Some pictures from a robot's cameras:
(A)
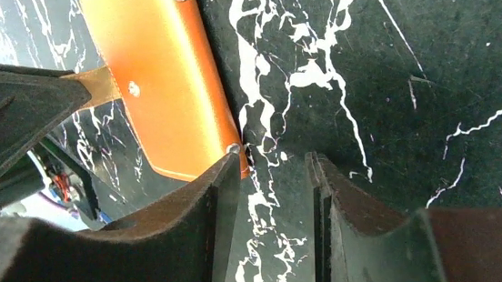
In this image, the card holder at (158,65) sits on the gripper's left.
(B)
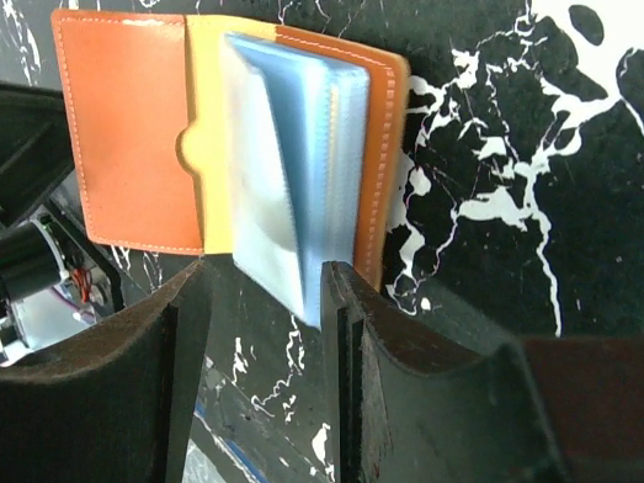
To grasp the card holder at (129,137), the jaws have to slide left.
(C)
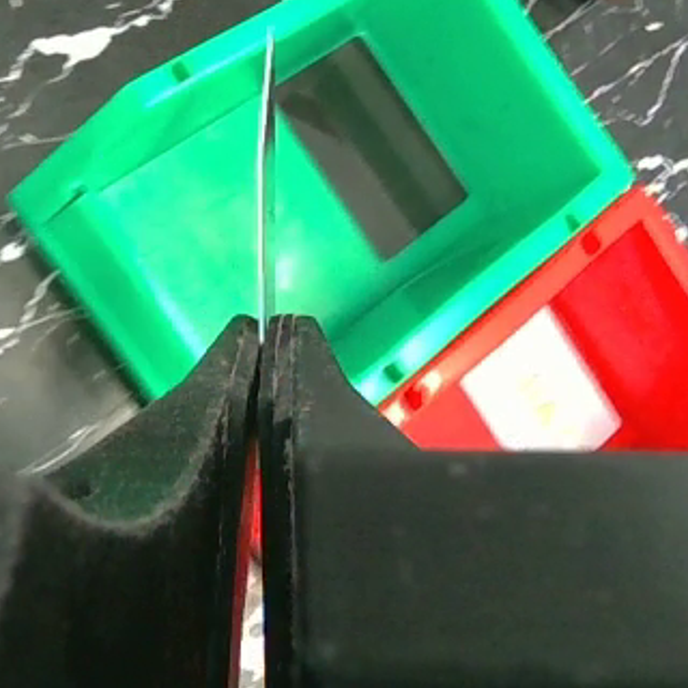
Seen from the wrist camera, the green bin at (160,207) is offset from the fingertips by 1.9in left.
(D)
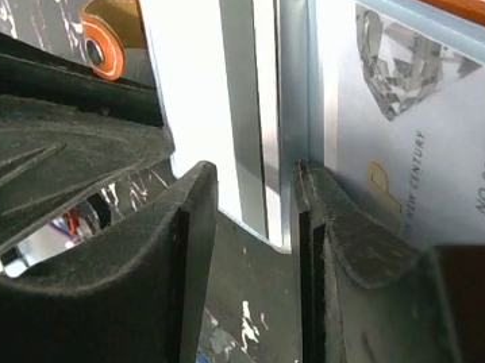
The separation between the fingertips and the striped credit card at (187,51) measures 1.5in.
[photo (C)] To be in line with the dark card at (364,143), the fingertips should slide 1.3in right.
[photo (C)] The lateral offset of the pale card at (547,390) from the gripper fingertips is 4.4in right.
